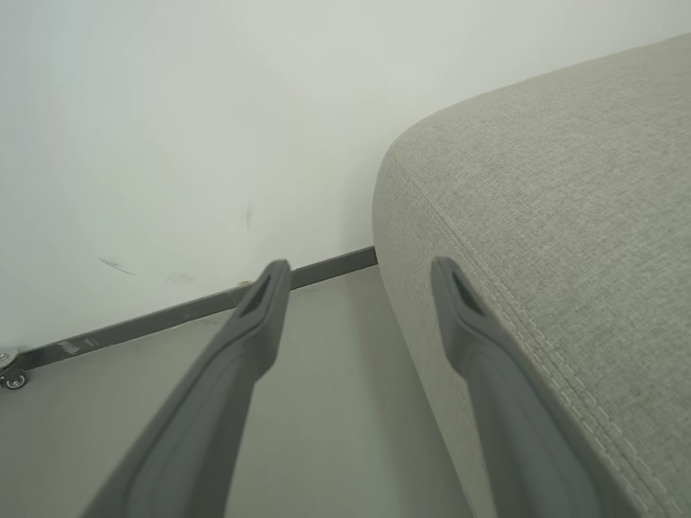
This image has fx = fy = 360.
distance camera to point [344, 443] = 48.2 cm
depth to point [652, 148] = 19.5 cm
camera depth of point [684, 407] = 11.7 cm
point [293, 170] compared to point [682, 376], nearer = point [682, 376]
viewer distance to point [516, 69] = 55.2 cm
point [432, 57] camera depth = 52.2 cm
